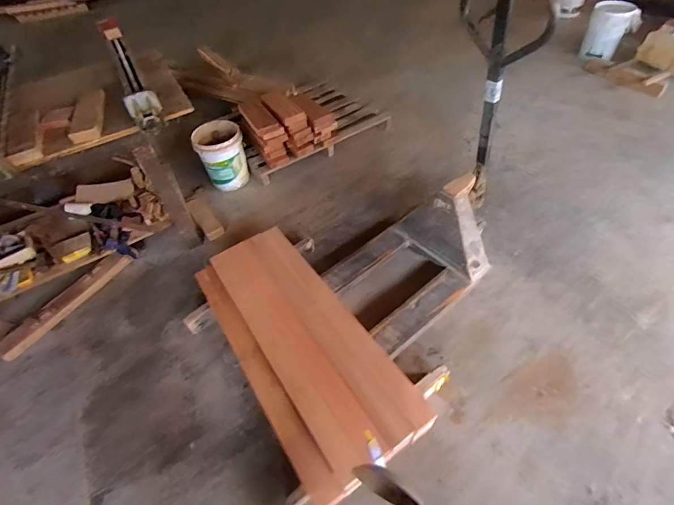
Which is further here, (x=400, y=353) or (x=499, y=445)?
(x=400, y=353)

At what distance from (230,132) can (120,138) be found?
0.762 metres

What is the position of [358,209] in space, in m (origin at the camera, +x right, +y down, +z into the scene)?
(0.130, -0.265, 2.193)

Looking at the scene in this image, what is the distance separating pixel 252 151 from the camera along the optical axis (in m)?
2.523

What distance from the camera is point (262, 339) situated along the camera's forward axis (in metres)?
1.457

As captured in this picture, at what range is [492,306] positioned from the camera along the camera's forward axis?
1.596 metres

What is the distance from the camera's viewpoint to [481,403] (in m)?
1.339

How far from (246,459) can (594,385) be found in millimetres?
1306

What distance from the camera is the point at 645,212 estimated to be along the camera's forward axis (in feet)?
5.637

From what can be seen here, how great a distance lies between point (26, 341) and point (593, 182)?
312.2 cm

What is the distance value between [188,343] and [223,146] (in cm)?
119.6

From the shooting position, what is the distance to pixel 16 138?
1537mm

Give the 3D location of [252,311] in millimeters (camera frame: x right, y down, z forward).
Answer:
(-364, 252, 1541)

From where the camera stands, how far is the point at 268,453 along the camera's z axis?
1.318m

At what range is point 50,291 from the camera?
203.4cm

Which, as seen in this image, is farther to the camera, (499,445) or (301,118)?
(301,118)

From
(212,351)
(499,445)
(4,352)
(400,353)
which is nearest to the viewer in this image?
(499,445)

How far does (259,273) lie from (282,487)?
832 mm

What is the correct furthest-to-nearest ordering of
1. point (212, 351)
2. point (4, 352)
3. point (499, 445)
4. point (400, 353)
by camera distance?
point (4, 352), point (212, 351), point (400, 353), point (499, 445)

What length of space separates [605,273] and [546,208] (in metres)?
0.438

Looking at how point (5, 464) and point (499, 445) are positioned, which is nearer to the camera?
point (499, 445)

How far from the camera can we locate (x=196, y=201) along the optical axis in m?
2.173

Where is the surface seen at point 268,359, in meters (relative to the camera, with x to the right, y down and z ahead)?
(-0.268, 0.420, 1.412)
